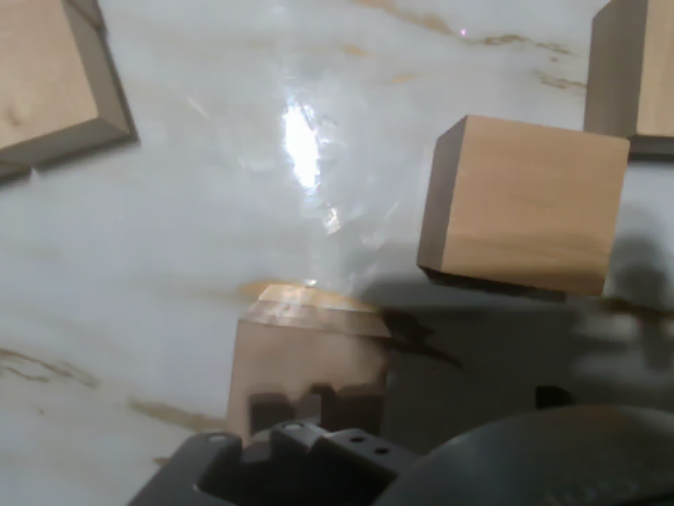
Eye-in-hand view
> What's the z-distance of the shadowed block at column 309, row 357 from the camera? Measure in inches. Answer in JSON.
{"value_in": 9.1}
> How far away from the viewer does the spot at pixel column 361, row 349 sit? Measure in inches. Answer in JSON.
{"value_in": 9.2}
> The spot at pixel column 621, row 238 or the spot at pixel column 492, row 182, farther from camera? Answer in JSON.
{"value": "spot at pixel column 621, row 238"}
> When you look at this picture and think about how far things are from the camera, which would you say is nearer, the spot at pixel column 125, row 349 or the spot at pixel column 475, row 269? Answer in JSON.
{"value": "spot at pixel column 475, row 269"}
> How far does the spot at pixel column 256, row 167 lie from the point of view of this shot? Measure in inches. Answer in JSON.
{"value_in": 11.3}
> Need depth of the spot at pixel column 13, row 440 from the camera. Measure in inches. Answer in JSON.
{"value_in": 11.3}
